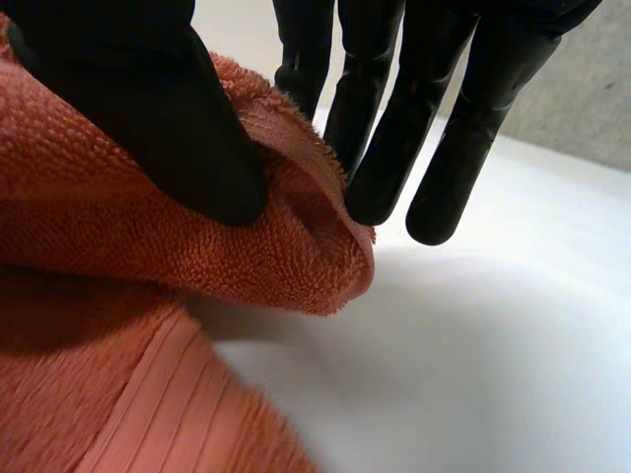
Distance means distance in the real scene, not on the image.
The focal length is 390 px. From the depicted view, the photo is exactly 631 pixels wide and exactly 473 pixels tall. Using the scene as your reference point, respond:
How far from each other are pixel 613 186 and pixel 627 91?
16.7 cm

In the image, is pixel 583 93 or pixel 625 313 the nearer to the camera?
pixel 625 313

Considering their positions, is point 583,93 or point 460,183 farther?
point 583,93

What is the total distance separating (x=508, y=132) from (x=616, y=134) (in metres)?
0.160

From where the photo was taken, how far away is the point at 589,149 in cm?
54.3

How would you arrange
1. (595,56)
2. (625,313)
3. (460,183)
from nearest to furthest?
(460,183) → (625,313) → (595,56)

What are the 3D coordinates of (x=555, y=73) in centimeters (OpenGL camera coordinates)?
(36.2, 23.8, -57.1)

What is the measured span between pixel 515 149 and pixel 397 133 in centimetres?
50.9

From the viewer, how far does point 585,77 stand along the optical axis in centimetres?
53.7

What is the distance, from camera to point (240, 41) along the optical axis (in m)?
0.609

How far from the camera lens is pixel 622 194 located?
39.7cm

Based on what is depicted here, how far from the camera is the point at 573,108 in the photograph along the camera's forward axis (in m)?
0.556

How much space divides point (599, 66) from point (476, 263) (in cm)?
49.0

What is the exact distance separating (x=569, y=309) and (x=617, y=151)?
18.07 inches

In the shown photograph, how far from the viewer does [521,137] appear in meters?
0.630

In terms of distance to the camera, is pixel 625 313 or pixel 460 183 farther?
pixel 625 313

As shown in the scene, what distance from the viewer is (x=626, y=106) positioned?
499 mm

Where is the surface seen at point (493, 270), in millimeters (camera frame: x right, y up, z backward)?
(99, -20, -211)

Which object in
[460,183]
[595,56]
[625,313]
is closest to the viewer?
[460,183]

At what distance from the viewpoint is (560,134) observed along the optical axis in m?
0.575

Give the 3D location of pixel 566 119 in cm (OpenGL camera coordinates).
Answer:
(37.4, 16.7, -56.6)

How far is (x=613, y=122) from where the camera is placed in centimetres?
51.3

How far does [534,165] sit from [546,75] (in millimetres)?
214
